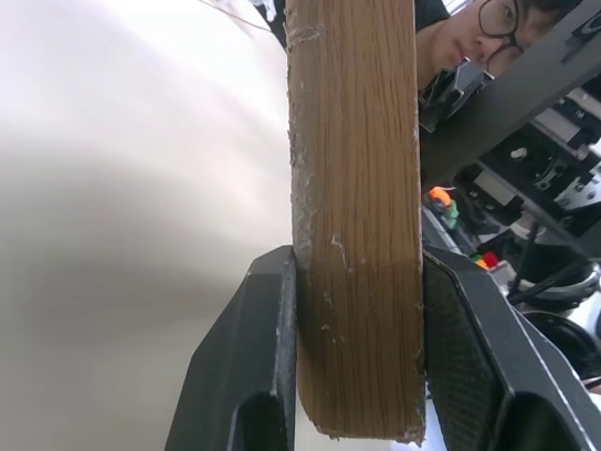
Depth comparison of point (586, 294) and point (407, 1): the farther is point (586, 294).
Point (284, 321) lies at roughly 70 millimetres from the camera.
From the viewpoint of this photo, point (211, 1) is 491 millimetres away.
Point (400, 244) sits 81 millimetres from the camera.
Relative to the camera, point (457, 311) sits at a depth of 68 millimetres.
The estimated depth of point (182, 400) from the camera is 59 millimetres.
